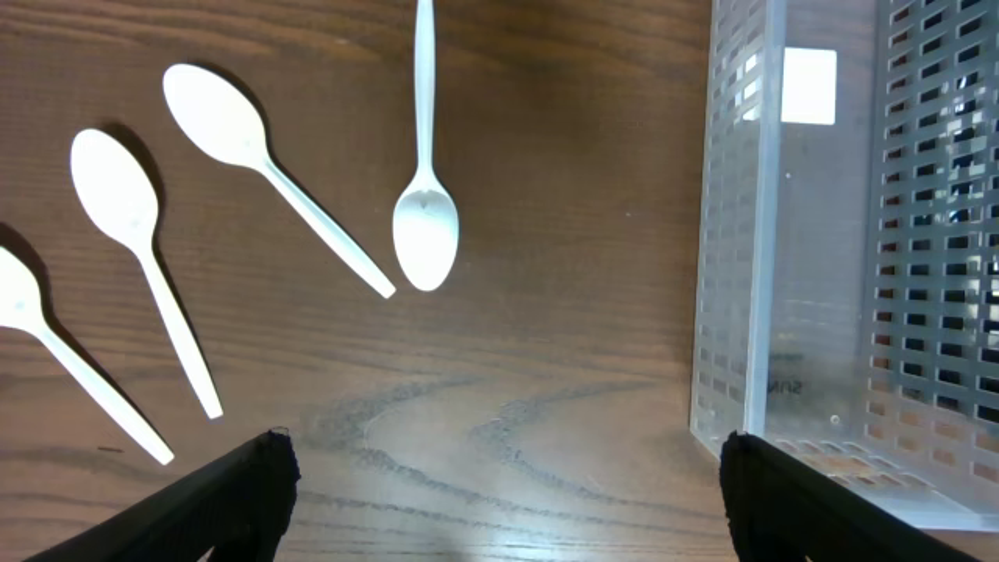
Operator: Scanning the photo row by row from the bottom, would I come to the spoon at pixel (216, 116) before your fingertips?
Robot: No.
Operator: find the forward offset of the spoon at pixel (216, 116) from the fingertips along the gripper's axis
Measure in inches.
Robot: Roughly 8.8 in.
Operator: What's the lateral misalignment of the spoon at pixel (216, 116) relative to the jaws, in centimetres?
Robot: That's 16.1 cm to the left.
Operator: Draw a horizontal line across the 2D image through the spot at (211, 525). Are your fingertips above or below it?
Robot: The fingertips appear above the spot at (211, 525) in the 2D image.
